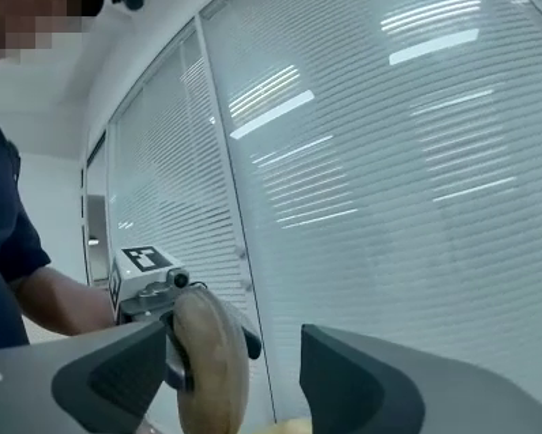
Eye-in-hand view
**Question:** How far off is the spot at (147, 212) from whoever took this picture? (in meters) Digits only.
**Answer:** 0.925

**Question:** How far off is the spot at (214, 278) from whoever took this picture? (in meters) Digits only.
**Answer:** 0.676

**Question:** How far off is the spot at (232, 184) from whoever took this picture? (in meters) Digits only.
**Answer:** 0.650

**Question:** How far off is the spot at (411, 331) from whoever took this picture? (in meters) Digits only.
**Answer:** 0.391

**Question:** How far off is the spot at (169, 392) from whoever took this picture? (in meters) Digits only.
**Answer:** 0.801

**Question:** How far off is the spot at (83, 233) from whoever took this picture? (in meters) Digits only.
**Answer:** 1.557

